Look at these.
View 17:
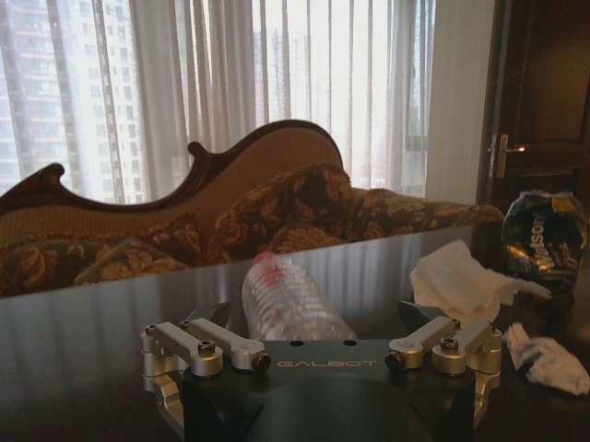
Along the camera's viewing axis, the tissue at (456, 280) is 0.34 metres out.
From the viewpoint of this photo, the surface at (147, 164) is 2.08 metres away.
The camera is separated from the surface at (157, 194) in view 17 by 2.13 metres.
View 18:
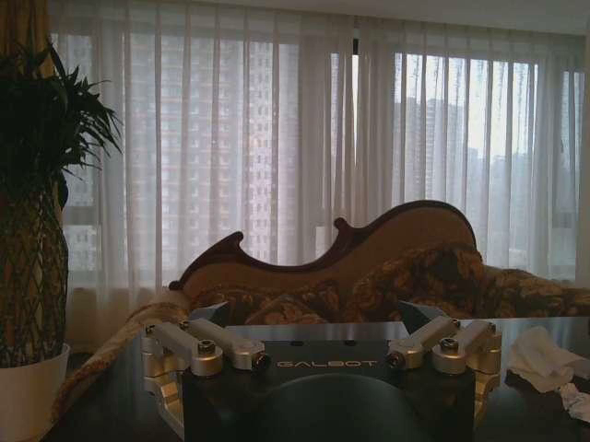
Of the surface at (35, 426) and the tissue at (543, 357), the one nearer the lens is the tissue at (543, 357).
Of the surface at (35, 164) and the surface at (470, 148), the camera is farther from the surface at (470, 148).
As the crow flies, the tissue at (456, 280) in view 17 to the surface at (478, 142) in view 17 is 2.07 metres.
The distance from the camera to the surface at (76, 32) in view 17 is 1.81 metres.
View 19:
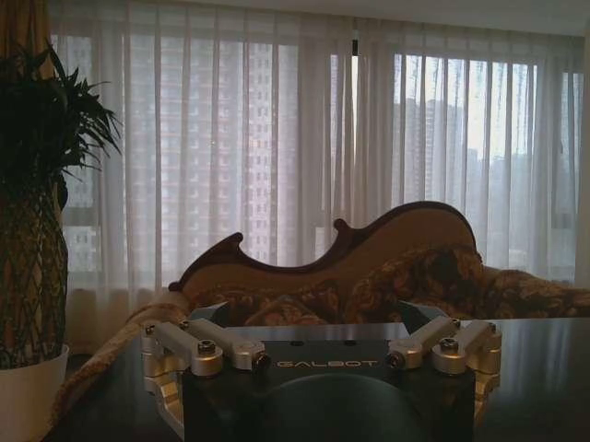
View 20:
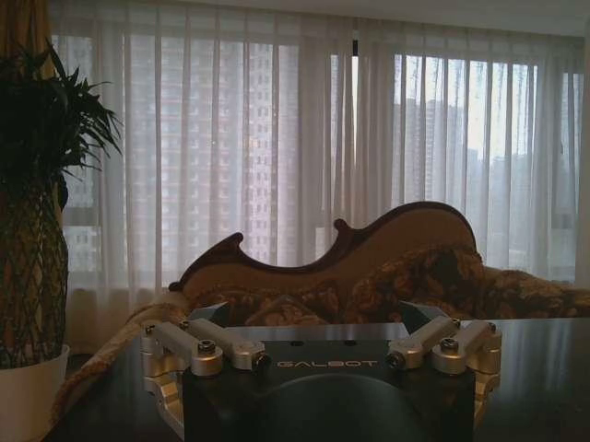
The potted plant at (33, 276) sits 1.60 metres from the camera.
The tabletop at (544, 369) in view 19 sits 0.52 metres from the camera.
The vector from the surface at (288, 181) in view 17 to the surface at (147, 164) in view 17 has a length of 0.96 metres.
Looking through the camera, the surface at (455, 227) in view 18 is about 2.01 metres away.
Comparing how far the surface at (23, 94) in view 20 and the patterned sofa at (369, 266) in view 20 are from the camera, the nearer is the surface at (23, 94) in view 20.
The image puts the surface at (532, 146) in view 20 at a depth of 2.77 metres.
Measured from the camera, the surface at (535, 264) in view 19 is 2.83 metres away.
